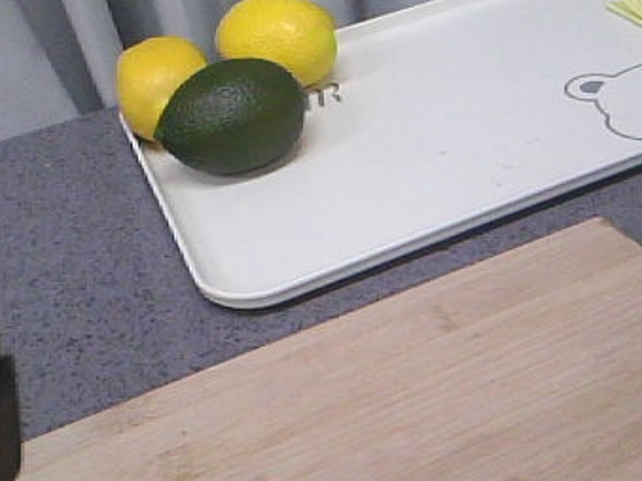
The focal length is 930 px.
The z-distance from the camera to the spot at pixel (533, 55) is 60.7 cm.
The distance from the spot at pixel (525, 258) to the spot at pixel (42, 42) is 38.1 cm.
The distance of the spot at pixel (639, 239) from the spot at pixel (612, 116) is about 11.3 cm.
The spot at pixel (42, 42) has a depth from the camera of 63.2 cm.
